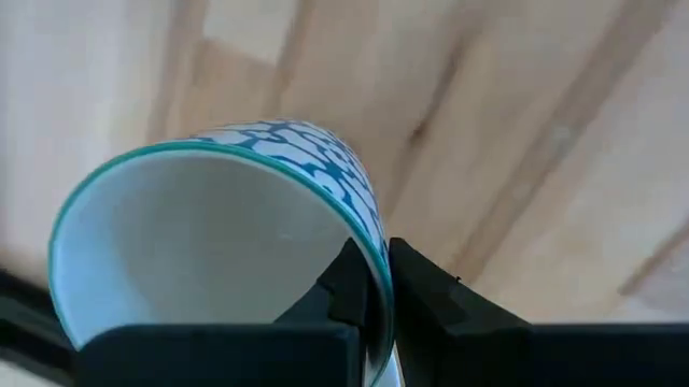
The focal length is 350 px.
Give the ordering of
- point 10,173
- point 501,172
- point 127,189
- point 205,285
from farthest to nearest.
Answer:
point 10,173
point 501,172
point 205,285
point 127,189

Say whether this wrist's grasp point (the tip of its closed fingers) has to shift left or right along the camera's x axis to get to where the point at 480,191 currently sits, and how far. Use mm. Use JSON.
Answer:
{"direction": "right", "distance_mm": 58}

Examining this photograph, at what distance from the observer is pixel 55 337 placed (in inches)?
11.17

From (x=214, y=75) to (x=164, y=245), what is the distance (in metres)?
0.100

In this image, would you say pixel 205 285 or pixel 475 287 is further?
pixel 475 287

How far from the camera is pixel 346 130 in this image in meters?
0.180

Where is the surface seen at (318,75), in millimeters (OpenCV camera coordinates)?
(-15, -60, 173)

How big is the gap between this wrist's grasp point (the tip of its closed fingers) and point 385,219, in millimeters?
86

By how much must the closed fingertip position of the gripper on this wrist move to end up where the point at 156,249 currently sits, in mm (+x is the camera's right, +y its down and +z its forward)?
(-78, 0, 14)

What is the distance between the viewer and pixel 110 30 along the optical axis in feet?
0.608

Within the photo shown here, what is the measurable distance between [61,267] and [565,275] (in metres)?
0.217

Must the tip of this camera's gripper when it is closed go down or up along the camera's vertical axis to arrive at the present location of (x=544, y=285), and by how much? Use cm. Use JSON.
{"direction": "down", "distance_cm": 3.0}

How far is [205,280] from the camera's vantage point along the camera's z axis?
135 mm

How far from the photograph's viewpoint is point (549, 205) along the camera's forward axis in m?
0.174

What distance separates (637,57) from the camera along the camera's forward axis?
146 millimetres

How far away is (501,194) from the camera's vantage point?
177 millimetres

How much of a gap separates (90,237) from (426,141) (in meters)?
0.142

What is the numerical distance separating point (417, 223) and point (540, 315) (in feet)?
0.292

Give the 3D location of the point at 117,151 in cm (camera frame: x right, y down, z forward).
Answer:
(-14.0, -2.8, 21.1)

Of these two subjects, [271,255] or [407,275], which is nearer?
[407,275]

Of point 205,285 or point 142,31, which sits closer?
point 205,285

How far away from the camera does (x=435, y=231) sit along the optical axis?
0.625ft

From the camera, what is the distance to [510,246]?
185 millimetres

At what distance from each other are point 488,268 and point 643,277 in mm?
77

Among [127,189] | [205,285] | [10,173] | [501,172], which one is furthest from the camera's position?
[10,173]

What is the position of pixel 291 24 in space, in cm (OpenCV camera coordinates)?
(-2.7, -8.3, 16.7)
